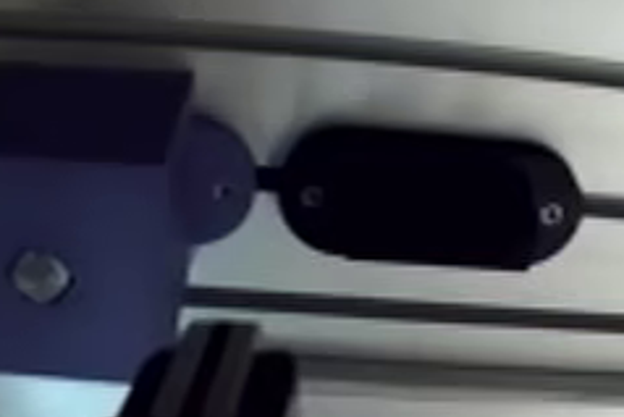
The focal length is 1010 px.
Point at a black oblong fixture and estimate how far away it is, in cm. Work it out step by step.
Pixel: (394, 195)
Endpoints: (275, 185), (581, 212)
Apparent span = sqrt((581 - 275)^2 + (212 - 185)^2) = 307 px
True span: about 10.4 cm
Depth = focal length * true span / apparent span = 1010 * 10.4 / 307 = 34.2 cm
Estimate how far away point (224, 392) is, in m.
0.151
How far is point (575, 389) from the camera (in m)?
0.393
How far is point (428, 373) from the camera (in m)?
0.388
